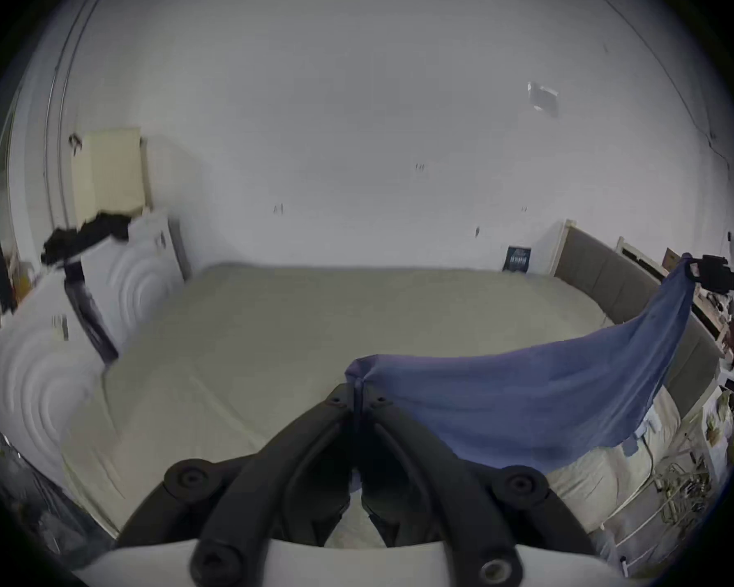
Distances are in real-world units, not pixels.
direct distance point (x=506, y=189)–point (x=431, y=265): 566 millimeters
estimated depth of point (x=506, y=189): 965 millimeters
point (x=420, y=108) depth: 781 millimeters
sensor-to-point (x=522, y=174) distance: 915 millimeters
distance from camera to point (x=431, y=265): 1172 millimeters
